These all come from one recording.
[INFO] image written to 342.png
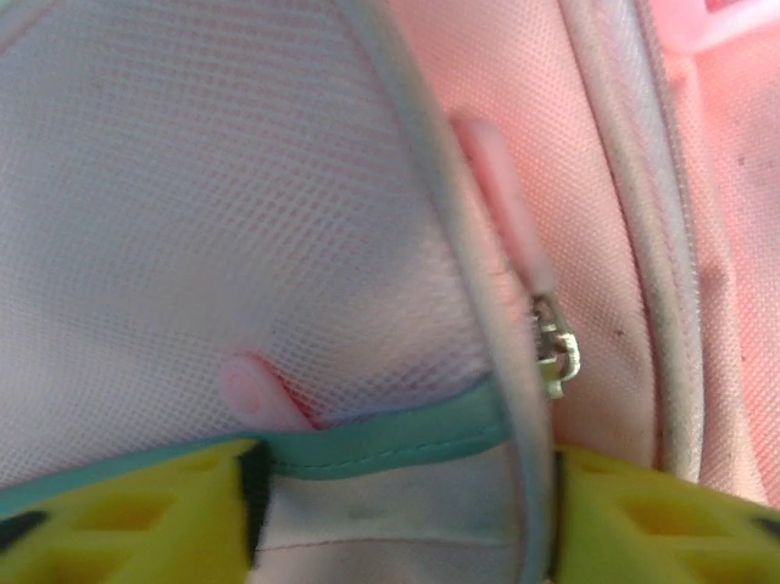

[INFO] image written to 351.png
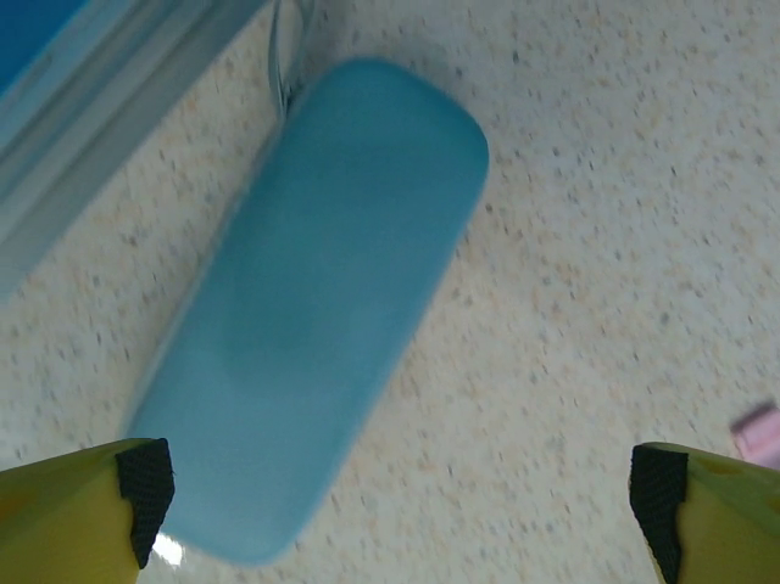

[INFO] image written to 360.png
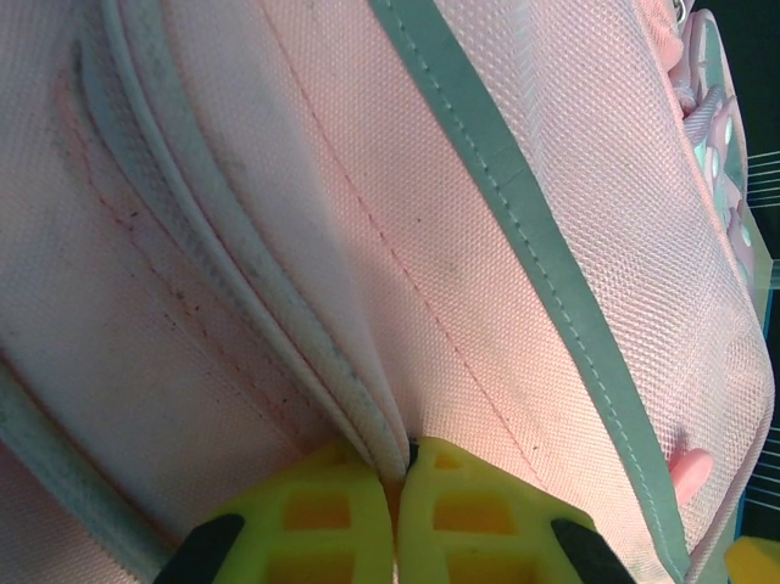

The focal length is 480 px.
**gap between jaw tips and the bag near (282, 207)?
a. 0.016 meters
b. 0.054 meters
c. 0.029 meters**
b

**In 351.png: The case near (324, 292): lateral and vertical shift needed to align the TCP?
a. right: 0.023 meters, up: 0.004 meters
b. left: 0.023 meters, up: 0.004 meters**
b

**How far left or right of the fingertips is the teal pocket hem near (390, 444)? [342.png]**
left: 0.001 meters

